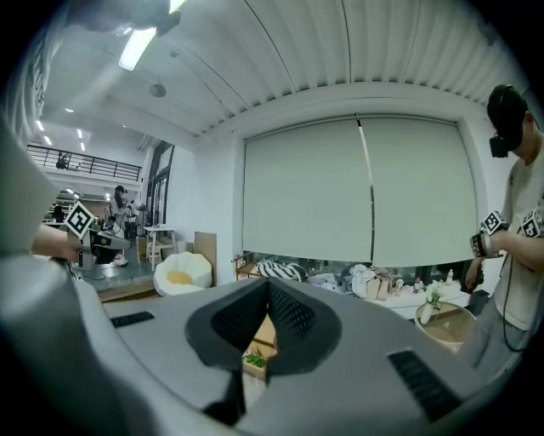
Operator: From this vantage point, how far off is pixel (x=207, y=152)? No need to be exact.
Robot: ~215 centimeters
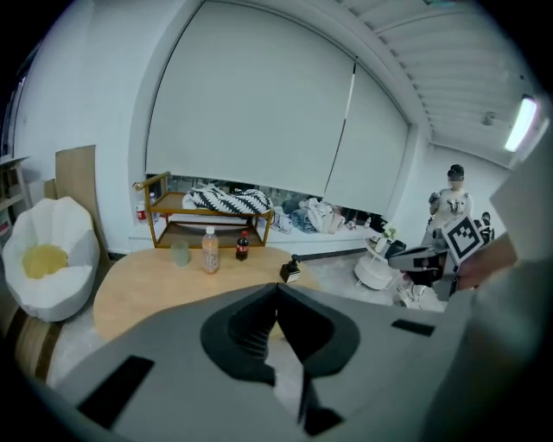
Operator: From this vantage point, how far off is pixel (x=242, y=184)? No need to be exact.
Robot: ~117 centimeters
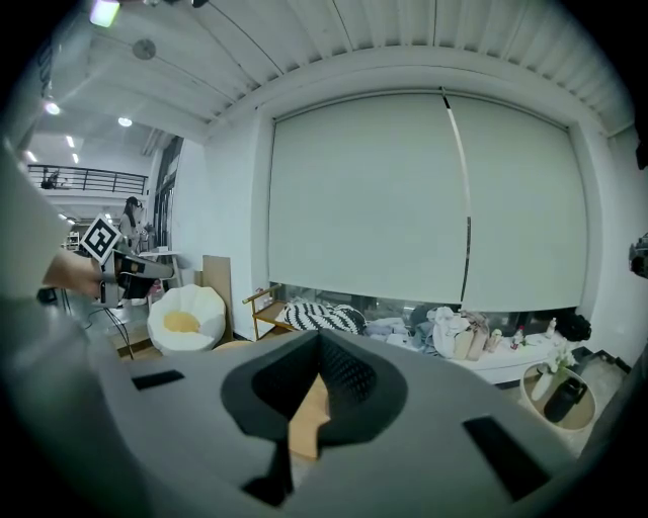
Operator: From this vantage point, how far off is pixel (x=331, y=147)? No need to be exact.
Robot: ~117 centimeters
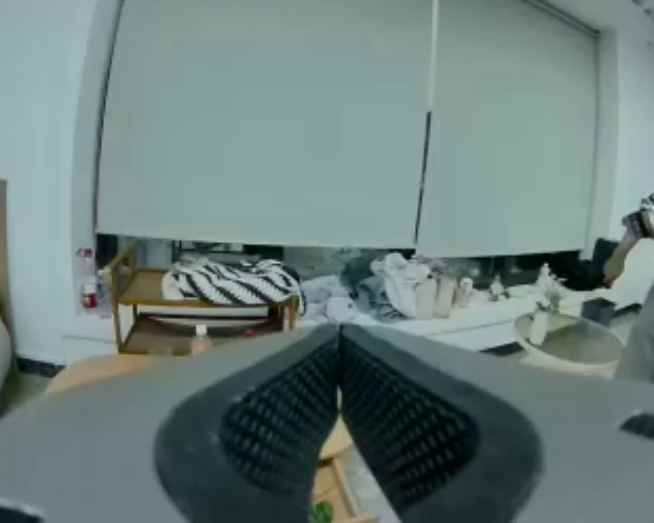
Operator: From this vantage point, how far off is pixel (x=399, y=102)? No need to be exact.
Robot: ~156 centimeters
